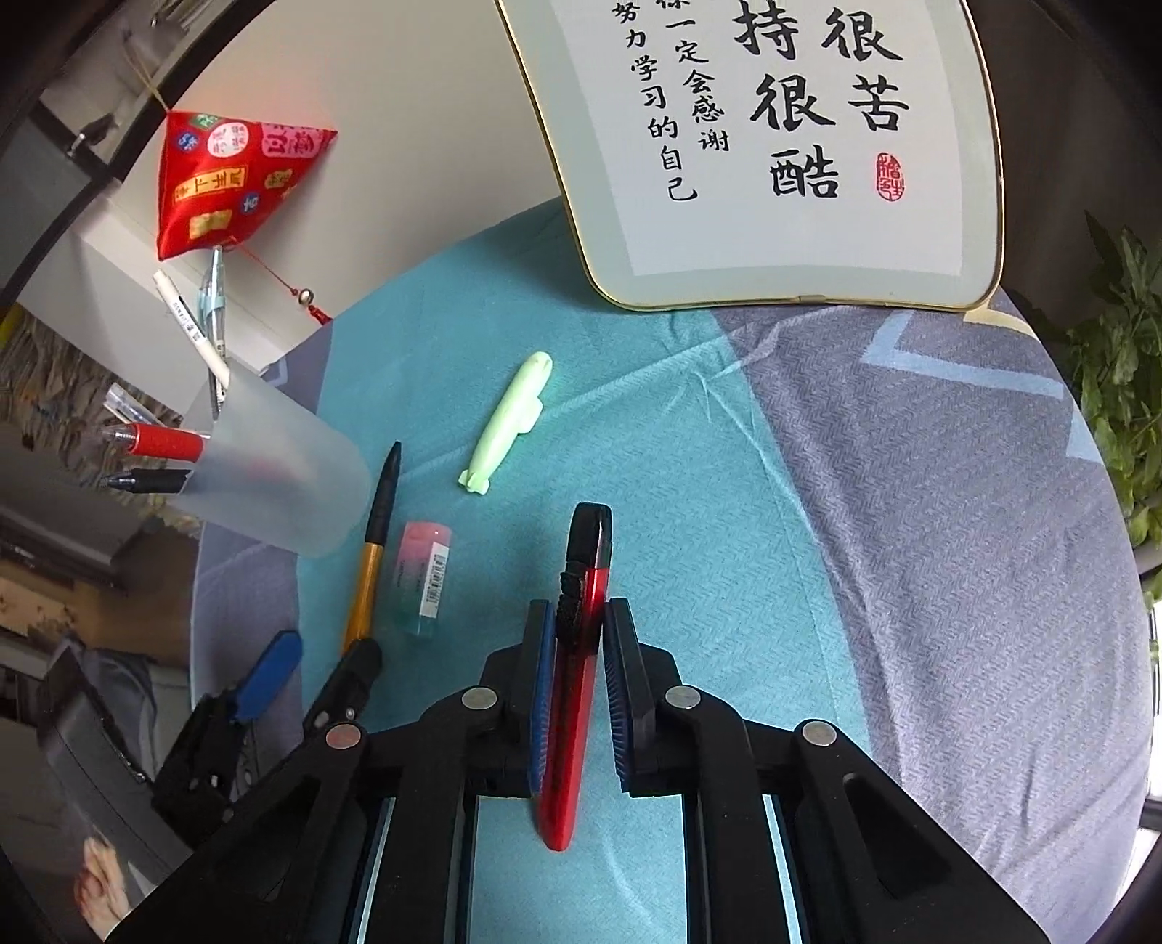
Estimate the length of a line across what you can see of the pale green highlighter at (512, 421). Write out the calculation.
Real size: about 6.7 cm
Opposite edges: (473, 492), (549, 356)
Size in the image = sqrt((549 - 473)^2 + (492 - 356)^2) = 156 px
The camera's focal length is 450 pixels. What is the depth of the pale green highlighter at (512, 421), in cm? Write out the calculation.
Depth = focal length * real size / size in the image = 450 * 6.7 / 156 = 19.3 cm
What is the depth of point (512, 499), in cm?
18.3
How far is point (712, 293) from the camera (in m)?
0.173
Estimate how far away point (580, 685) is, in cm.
11.8
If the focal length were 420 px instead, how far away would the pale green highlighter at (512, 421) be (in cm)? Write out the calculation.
Depth = focal length * real size / size in the image = 420 * 6.7 / 156 = 18.0 cm
